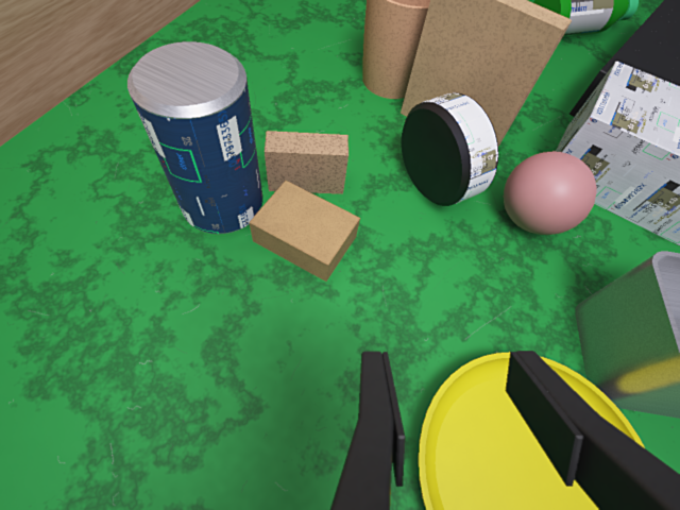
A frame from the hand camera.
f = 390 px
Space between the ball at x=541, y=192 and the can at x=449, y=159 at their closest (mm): 17mm
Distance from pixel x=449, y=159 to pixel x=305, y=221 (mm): 118mm
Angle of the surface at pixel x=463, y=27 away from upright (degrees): 0°
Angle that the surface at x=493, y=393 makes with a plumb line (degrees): 90°
